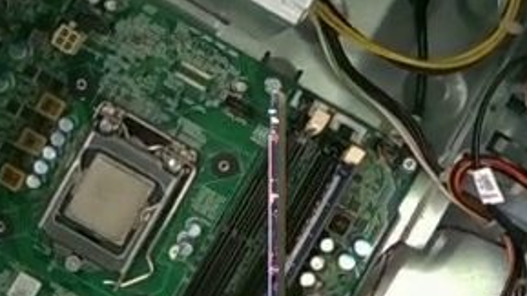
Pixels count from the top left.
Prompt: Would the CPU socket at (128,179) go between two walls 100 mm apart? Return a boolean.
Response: True

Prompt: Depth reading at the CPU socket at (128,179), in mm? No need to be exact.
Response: Approximately 326 mm

